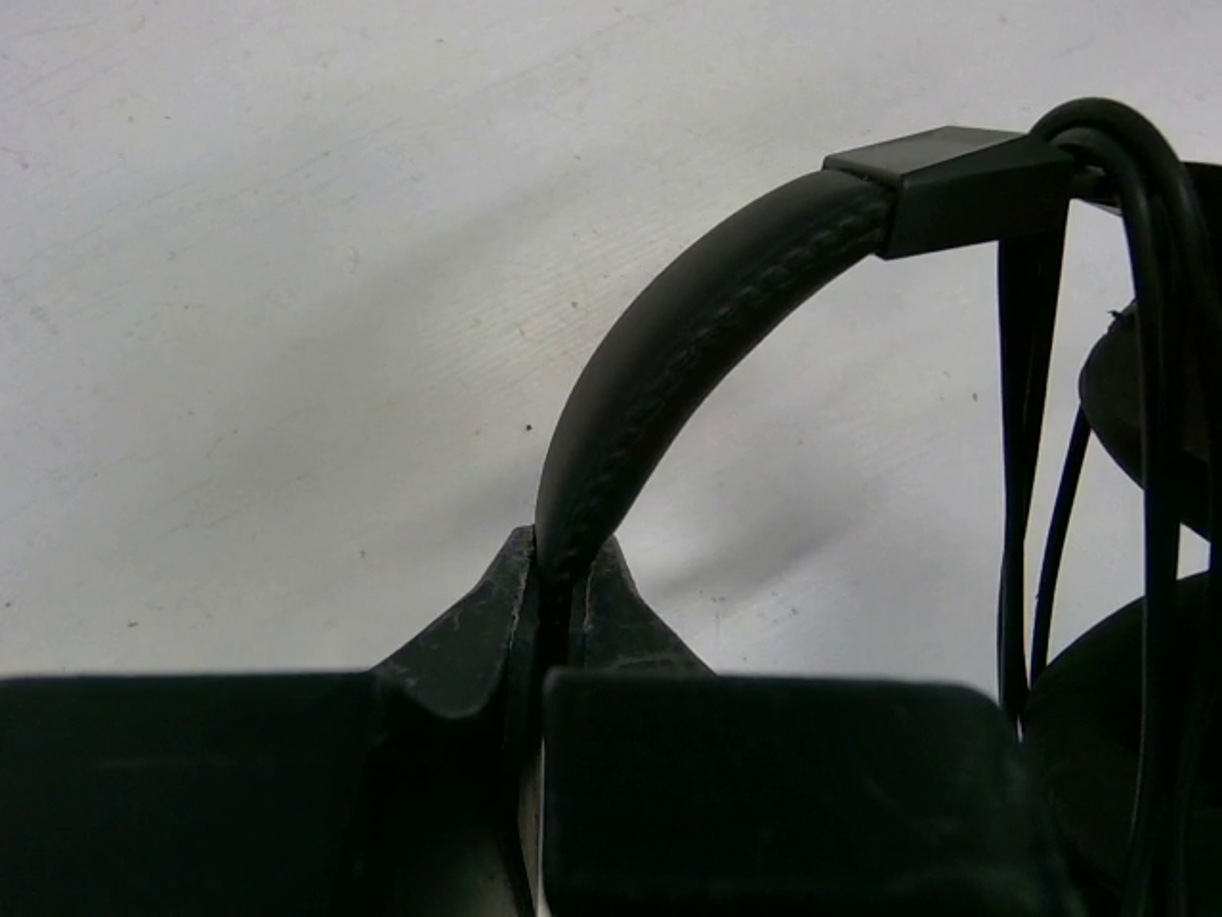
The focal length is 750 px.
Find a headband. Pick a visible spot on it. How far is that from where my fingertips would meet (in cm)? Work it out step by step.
Where the fingertips would meet: at (569, 550), depth ~ 14.9 cm
Headband: at (705, 314), depth ~ 10.1 cm
Forward = object depth - fingertip depth = 10.1 - 14.9 = -4.8 cm
Right of the fingertips ~ 2.0 cm
Down from the fingertips ~ -3.7 cm
Distance = sqrt(forward**2 + right**2 + down**2) = sqrt((-4.8)**2 + 2.0**2 + (-3.7)**2) = 6.4 cm
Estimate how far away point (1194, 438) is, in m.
0.110
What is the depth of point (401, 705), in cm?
4.1
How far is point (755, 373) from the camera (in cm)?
31.3
